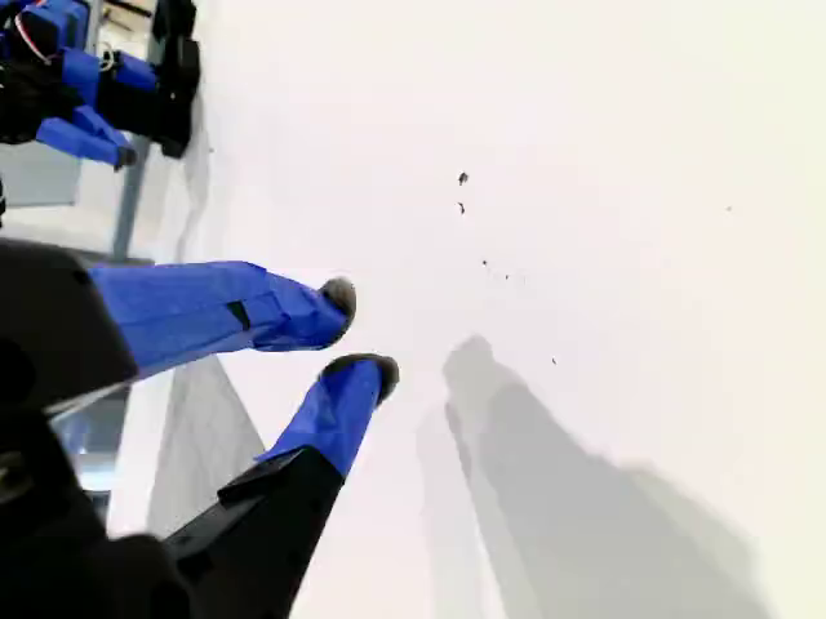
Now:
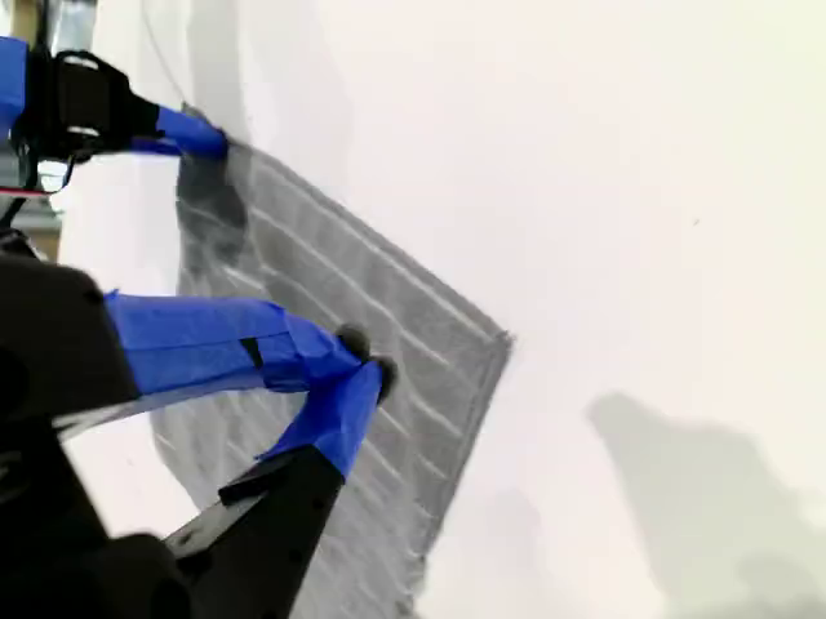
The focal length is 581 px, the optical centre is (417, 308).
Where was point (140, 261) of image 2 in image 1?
[135, 477]
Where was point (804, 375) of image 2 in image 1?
[436, 475]
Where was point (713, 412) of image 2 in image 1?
[394, 533]
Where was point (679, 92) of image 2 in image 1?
[361, 239]
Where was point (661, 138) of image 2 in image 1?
[355, 278]
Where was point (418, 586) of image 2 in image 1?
out of view
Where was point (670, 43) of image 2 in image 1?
[356, 204]
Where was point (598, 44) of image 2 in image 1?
[330, 217]
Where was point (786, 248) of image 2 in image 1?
[414, 350]
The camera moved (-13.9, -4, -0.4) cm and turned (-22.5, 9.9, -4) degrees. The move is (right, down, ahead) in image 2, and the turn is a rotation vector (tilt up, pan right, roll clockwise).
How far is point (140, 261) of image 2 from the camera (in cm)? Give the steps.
Match in image 1: (135, 477)
Lens distortion: small
With the camera's turn undone = (135, 477) rotated by (22.5, -9.9, 4) degrees = (5, 224)
Disparity in x = 5 - 140 = -135 px
Pixels from centre = 5 - 417 = -412 px
Depth = (focal length * move right - pixels from centre * move ahead) / disparity = (581 * (-13.9) - (-412) * (-0.4)) / (-135) = (-8075.9 - 164.8) / (-135) = -8240.7 / (-135) = 61.0 cm
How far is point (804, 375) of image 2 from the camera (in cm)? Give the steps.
Match in image 1: (436, 475)
Lens distortion: small
With the camera's turn undone = (436, 475) rotated by (22.5, -9.9, 4) degrees = (331, 240)
Disparity in x = 331 - 804 = -473 px
Pixels from centre = 331 - 417 = -86 px
Depth = (focal length * move right - pixels from centre * move ahead) / disparity = (581 * (-13.9) - (-86) * (-0.4)) / (-473) = (-8075.9 - 34.4) / (-473) = -8110.3 / (-473) = 17.1 cm
